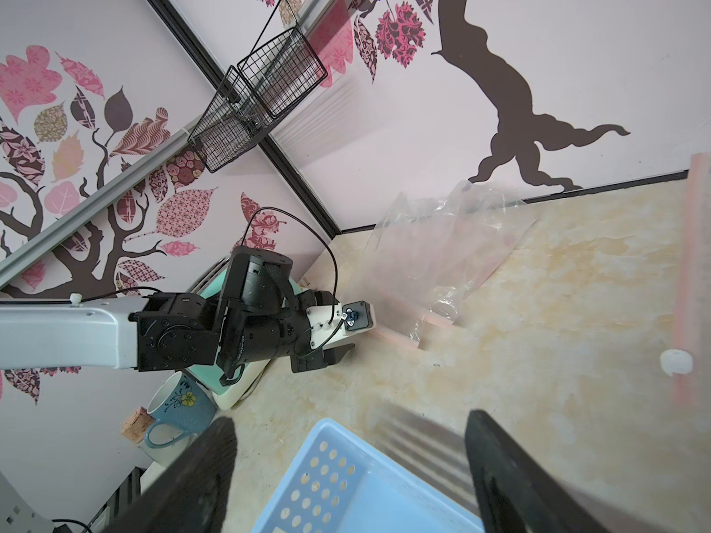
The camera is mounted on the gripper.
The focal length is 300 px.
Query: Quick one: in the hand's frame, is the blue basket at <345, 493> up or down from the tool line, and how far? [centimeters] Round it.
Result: down 25 centimeters
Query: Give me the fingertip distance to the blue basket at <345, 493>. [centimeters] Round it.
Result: roughly 28 centimeters
